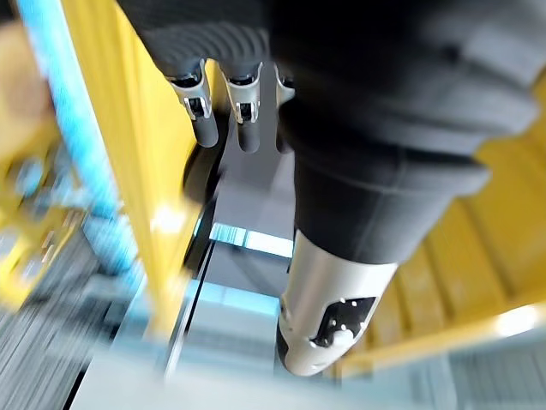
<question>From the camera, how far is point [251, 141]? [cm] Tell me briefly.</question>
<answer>Approximately 18.4 cm.</answer>
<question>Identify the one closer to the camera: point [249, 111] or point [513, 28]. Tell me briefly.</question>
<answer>Point [513, 28], it seems.</answer>
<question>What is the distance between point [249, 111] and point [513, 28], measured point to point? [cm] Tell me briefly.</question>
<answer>12.9 cm</answer>
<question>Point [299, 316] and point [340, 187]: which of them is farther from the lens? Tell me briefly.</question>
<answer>The more distant is point [299, 316].</answer>
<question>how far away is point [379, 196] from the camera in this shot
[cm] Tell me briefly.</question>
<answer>Around 6.2 cm.</answer>
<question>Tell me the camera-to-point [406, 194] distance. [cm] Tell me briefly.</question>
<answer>6.1 cm from the camera.</answer>
